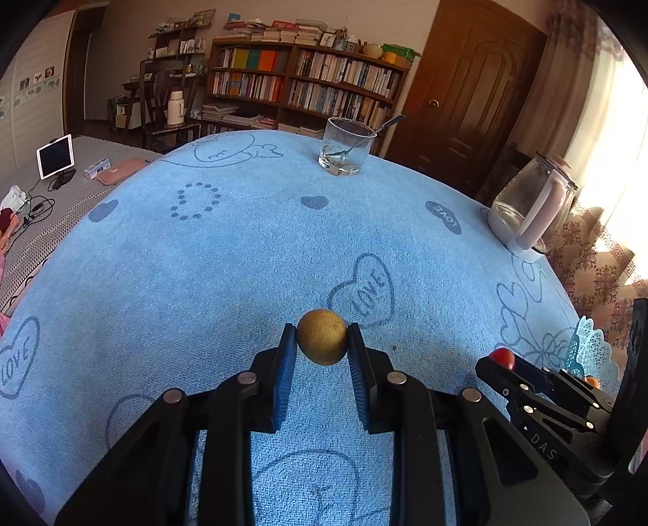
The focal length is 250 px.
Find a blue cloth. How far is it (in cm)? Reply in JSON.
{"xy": [185, 274], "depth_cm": 16.9}
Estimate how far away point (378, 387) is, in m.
0.07
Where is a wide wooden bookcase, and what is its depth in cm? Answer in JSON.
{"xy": [280, 108], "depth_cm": 164.9}
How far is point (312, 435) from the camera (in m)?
0.12
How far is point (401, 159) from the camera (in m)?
1.78
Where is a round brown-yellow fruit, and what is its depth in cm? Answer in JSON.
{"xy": [320, 329], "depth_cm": 11.1}
